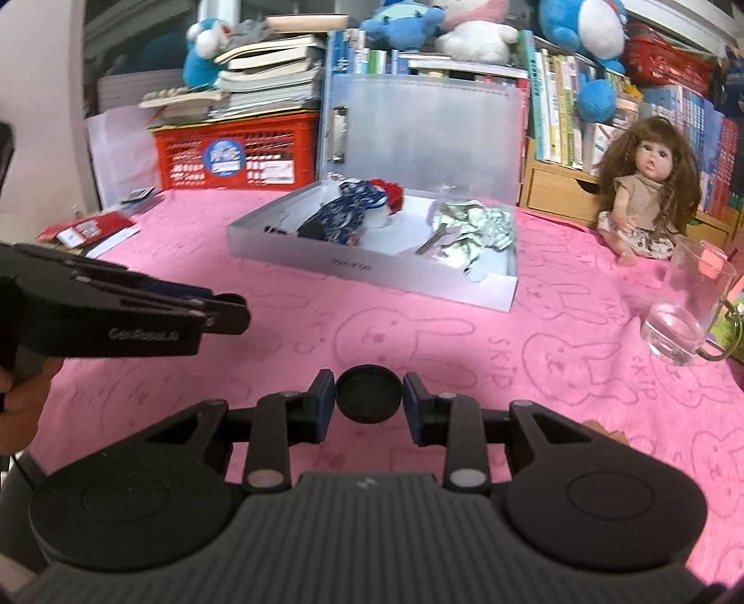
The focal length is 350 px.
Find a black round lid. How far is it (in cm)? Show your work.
Location: (368, 390)
Endpoints: (369, 364), (369, 423)
Span in the image = 423 - 364 = 59 px
True span ~ 2.5 cm
Depth = focal length * true span / span in the image = 350 * 2.5 / 59 = 14.8 cm
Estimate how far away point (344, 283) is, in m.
0.319
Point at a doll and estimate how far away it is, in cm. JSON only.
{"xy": [649, 179], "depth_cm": 37.8}
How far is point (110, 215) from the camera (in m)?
0.457
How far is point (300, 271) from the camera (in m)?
0.336
